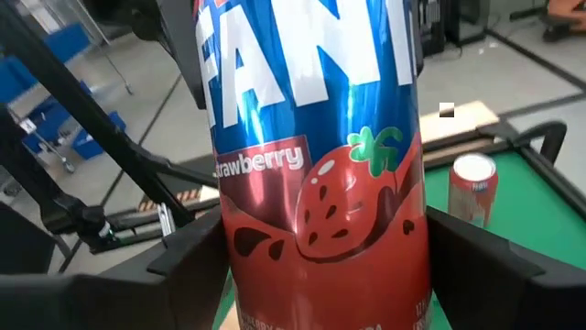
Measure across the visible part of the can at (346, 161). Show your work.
Real size ≈ 5.9 cm
Edge pixels: (216, 171), (420, 156)
Apparent size = sqrt((420 - 216)^2 + (171 - 156)^2) = 205 px
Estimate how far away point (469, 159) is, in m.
0.45
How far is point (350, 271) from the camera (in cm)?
7.5
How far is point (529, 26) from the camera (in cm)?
239.6
